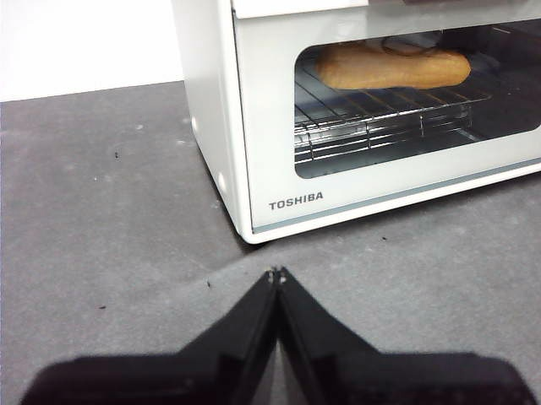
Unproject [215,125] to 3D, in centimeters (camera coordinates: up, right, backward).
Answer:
(5.2, -4.1, -25.8)

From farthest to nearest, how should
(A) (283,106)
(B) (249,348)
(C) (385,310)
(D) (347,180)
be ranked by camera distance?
1. (D) (347,180)
2. (C) (385,310)
3. (A) (283,106)
4. (B) (249,348)

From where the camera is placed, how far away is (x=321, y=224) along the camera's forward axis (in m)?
0.288

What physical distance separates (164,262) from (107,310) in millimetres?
52

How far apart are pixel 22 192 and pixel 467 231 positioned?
41.2 cm

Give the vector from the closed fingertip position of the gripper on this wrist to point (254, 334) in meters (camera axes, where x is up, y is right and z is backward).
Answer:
(0.000, -0.006, 0.037)

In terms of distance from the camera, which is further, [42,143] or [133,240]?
[42,143]

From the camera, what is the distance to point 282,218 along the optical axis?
0.274 meters

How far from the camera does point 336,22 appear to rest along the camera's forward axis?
0.682 feet

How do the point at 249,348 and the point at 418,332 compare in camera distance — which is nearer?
the point at 249,348

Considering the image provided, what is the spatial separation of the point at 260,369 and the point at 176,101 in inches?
21.69

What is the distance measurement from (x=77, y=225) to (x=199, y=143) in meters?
0.137

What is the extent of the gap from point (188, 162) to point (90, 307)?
0.665ft

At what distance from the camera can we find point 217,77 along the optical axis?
0.716 ft

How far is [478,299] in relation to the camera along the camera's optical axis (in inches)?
9.99

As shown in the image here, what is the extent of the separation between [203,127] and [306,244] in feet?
0.436

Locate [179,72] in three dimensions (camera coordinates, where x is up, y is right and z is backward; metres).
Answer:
(0.226, -0.168, -0.664)

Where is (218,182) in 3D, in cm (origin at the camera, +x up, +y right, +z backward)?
(1.7, -4.8, -31.8)

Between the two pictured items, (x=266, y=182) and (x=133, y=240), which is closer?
(x=266, y=182)

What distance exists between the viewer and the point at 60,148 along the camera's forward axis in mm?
461

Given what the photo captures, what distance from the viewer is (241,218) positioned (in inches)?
10.23

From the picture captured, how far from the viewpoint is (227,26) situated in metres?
0.189

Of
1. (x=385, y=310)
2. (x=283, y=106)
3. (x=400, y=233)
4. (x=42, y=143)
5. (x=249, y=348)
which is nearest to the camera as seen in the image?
(x=249, y=348)

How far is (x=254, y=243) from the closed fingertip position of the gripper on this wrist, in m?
0.157

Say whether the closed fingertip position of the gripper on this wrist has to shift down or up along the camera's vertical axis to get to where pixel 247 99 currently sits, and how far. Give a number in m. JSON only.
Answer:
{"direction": "up", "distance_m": 0.087}

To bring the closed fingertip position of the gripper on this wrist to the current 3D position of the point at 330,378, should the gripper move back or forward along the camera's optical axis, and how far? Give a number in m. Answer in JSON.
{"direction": "back", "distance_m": 0.067}

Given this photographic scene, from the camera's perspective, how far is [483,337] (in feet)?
0.756
